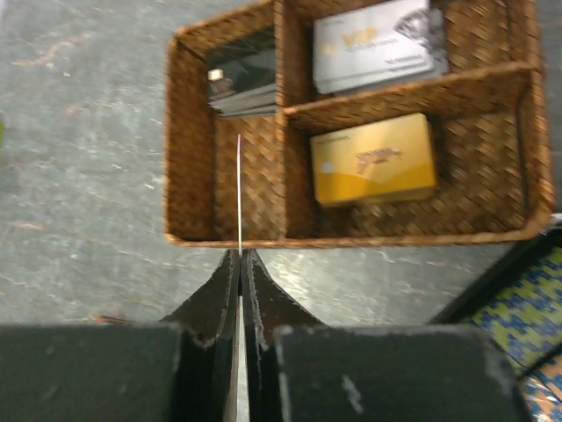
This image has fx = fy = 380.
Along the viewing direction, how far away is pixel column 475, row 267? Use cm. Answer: 28.7cm
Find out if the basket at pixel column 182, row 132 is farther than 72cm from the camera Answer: nope
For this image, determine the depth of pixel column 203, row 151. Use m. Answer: 0.369m
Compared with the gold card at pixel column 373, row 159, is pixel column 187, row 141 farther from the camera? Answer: yep
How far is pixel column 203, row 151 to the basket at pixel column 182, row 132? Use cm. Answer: 3.7cm
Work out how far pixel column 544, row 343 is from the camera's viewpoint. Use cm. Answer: 23.2cm
